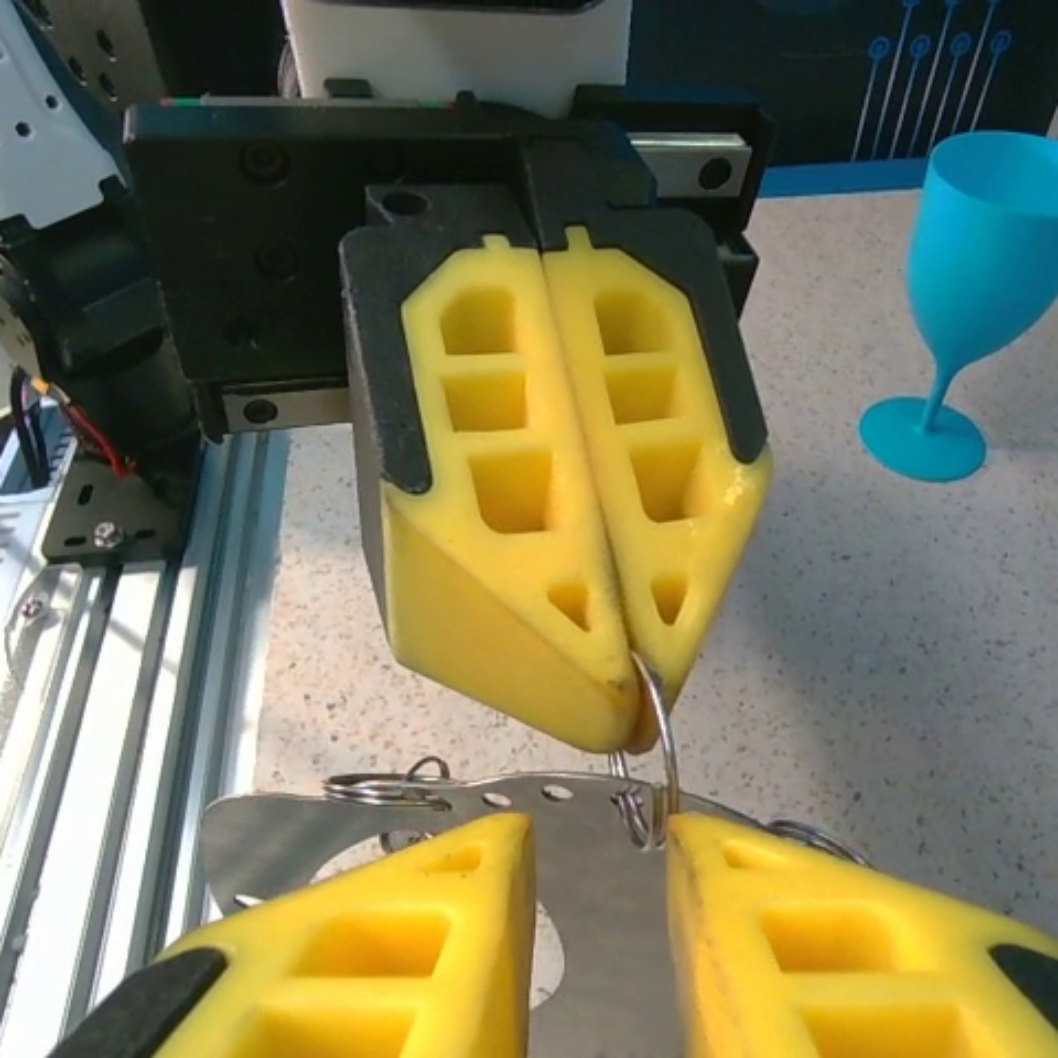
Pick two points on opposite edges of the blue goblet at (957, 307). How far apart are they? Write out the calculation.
Real span ≈ 18.2 cm
Edges: (882, 462), (1040, 137)
Span in pixels = sqrt((1040 - 882)^2 + (462 - 137)^2) = 361 px
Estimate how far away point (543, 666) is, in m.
0.103
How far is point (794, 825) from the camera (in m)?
0.353
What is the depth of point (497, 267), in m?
0.115
